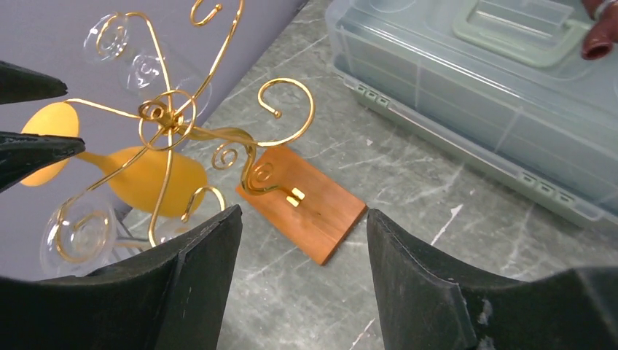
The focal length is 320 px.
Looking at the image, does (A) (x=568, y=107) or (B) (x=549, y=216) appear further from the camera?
(B) (x=549, y=216)

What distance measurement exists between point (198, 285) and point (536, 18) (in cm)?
38.0

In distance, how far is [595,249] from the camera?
16.09 inches

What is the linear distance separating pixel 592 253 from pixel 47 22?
793mm

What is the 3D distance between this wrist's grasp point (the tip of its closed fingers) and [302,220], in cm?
37.8

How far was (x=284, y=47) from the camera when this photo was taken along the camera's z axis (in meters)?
0.678

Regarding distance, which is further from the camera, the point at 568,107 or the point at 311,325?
the point at 311,325

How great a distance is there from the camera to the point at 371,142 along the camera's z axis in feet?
1.804

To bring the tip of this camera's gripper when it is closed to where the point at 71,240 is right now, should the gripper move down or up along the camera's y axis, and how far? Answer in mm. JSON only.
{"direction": "down", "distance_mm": 31}

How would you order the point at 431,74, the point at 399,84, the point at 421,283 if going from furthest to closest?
the point at 399,84 > the point at 431,74 > the point at 421,283

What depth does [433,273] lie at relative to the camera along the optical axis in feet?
0.237

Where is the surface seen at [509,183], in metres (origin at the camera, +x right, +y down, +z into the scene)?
(0.260, 0.013, 0.418)

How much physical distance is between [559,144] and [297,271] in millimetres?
390

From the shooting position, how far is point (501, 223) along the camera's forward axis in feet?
1.477

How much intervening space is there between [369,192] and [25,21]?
21.11 inches

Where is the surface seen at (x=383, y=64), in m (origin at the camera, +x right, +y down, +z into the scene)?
(0.086, -0.136, 0.394)

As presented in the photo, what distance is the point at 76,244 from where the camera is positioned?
23.0cm

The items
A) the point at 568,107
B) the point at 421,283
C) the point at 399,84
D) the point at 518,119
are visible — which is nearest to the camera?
the point at 421,283

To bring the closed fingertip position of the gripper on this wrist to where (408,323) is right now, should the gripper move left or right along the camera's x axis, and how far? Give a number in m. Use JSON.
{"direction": "right", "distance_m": 0.029}

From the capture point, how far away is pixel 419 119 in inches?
16.60

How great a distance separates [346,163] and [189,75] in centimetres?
35.3

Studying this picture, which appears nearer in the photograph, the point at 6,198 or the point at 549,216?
the point at 549,216

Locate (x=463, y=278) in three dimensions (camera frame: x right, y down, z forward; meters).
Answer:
(0.032, 0.022, 0.067)

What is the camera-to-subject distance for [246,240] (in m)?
0.562

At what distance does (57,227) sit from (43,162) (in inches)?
2.39

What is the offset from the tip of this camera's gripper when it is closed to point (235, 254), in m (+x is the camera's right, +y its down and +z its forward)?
(-0.030, 0.017, -0.009)

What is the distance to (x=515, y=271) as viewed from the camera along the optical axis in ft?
1.403
